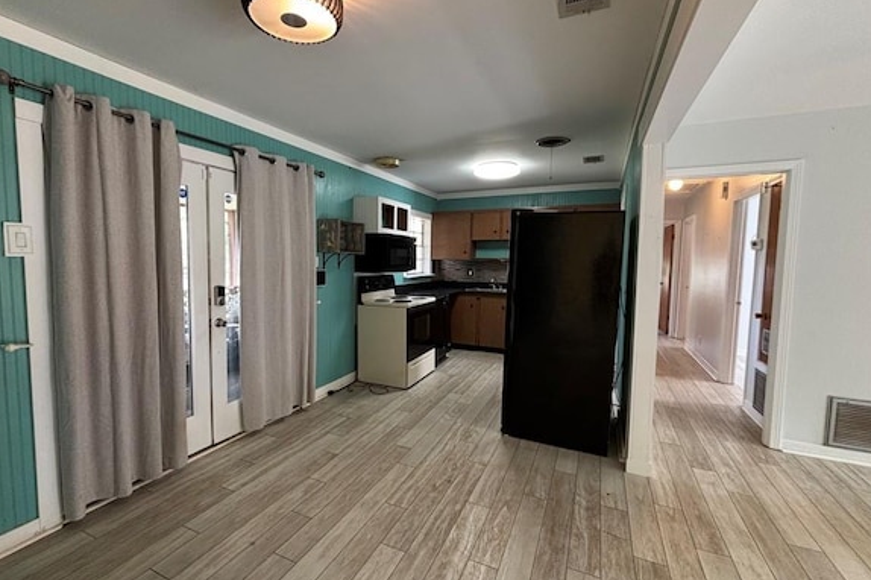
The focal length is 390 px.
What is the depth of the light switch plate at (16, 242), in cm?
189.4
